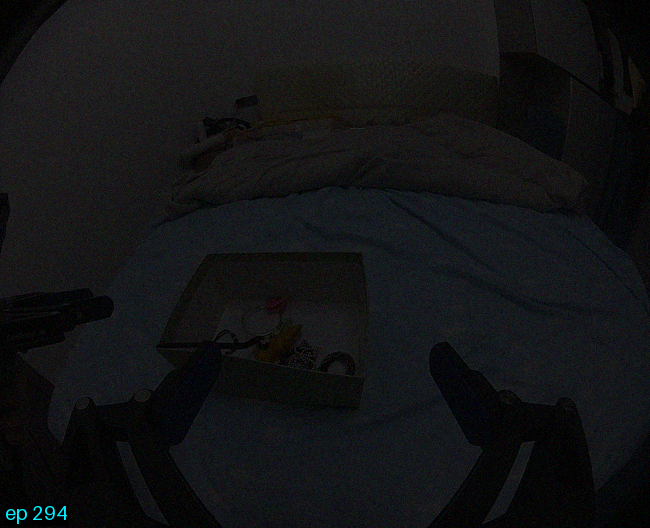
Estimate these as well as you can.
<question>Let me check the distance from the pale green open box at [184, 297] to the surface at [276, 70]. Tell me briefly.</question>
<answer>175.4 cm or so.</answer>
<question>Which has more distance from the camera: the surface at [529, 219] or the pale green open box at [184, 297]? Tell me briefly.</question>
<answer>The surface at [529, 219] is deeper.</answer>
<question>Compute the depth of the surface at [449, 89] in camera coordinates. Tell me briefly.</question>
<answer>Depth: 120.1 cm.</answer>
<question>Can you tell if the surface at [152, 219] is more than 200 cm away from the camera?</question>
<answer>No.</answer>
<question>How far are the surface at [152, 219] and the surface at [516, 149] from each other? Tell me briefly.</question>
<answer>My estimate is 185.7 cm.</answer>
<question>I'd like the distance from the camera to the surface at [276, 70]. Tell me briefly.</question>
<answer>That's 130.0 cm.</answer>
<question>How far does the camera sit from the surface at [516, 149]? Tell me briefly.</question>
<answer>About 70.9 cm from the camera.</answer>
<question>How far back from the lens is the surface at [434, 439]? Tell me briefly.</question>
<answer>That's 23.0 cm.</answer>
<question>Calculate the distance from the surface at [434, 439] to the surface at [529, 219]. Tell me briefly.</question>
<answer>About 67.1 cm, straight-line.</answer>
